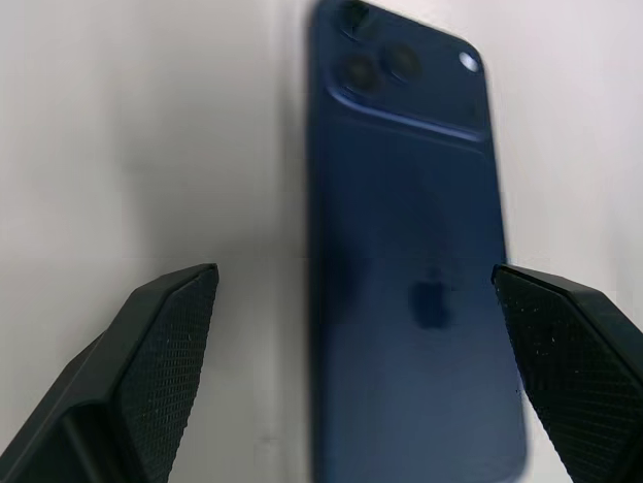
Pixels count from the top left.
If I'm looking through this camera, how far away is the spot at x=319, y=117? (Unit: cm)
13.1 cm
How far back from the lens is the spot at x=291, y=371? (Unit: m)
0.109 m
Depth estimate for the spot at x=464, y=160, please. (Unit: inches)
6.0 in
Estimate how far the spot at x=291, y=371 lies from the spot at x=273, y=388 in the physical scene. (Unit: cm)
0.7 cm
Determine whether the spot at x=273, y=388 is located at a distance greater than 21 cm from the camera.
no
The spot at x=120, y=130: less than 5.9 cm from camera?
no
